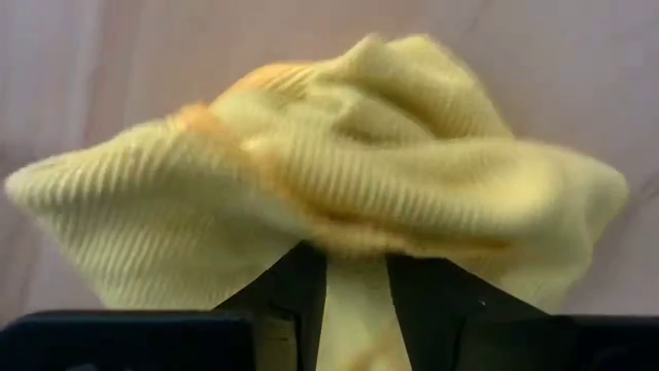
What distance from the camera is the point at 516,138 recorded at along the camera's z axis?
102 millimetres

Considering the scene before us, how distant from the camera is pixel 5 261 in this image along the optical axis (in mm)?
143

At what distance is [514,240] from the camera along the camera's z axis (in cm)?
9.2

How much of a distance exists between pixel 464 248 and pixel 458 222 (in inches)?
0.41

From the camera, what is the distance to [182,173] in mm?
78

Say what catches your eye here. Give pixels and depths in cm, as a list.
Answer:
- crumpled yellow ribbed microfiber towel [340, 166]: 8.5 cm

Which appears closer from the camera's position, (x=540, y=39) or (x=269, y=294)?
(x=269, y=294)

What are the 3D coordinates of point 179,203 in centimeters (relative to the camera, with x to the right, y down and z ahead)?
(-3.8, 0.4, 8.4)

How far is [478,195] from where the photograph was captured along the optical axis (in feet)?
0.30

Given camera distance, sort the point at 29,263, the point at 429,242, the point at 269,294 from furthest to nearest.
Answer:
the point at 29,263, the point at 429,242, the point at 269,294

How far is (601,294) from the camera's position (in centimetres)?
12.3

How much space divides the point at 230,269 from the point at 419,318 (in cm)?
5.4

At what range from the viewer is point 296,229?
8.9 cm

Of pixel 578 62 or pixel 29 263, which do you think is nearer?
pixel 578 62

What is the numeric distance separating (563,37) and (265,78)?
85 millimetres

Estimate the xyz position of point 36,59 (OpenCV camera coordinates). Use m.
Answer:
(-0.097, -0.042, 0.108)

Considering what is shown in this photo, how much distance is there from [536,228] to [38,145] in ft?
0.55

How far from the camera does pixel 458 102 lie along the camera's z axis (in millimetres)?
93
